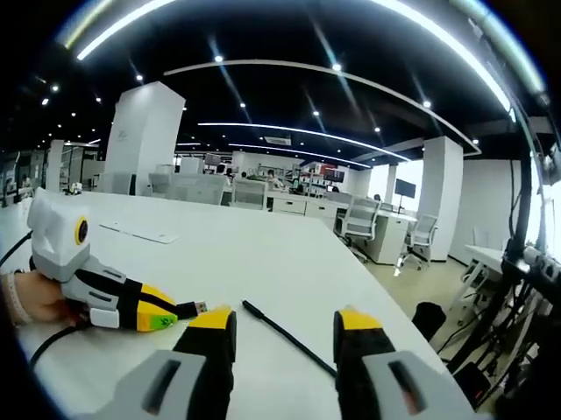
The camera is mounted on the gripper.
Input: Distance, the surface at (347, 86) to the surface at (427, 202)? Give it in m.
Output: Just about 2.82 m.
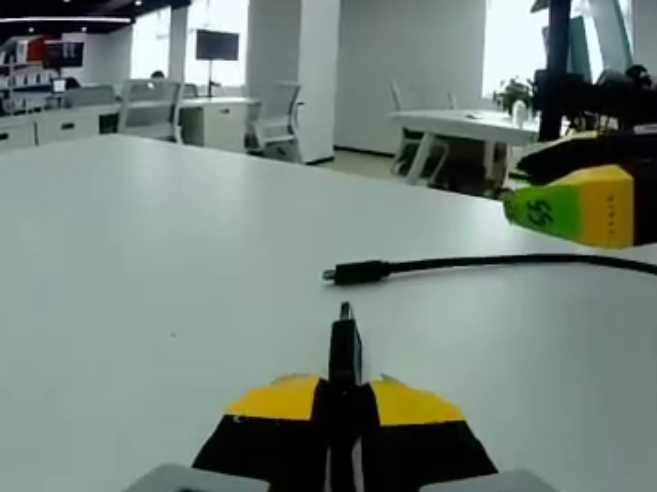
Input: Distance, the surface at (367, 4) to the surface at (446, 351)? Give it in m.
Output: Just about 5.29 m.
